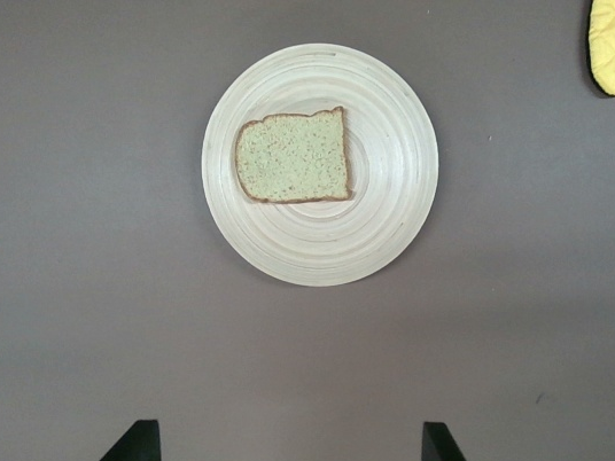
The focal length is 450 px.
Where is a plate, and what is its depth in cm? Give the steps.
Position in the image: (324, 243)
Opposite edges: (235, 249), (403, 81)
Size in pixels = √((403 − 235)² + (249 − 81)²) = 238 px
Physical size ≈ 29.8 cm
Distance from the camera = focal length × physical size / size in pixels = 450 × 29.8 / 238 = 56.3 cm
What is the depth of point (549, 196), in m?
0.598
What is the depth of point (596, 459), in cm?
65.4
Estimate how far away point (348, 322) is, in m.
0.634
